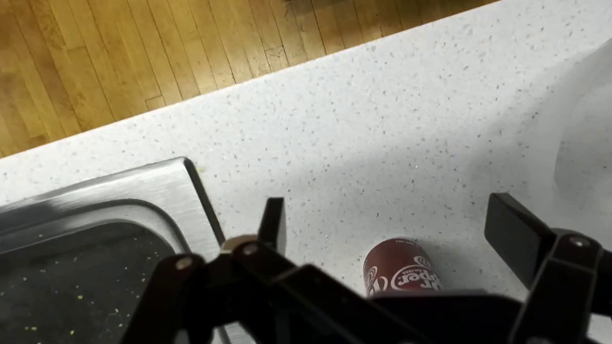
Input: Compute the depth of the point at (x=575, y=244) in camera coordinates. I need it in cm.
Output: Roughly 11 cm.
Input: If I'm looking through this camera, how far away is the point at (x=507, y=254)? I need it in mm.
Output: Close to 142 mm.
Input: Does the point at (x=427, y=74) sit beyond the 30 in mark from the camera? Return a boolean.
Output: false
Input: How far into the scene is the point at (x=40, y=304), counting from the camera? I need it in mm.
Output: 408 mm.
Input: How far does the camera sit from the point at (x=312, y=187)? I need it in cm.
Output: 31 cm from the camera.
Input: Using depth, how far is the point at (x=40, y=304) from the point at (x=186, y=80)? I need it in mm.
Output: approx 852 mm
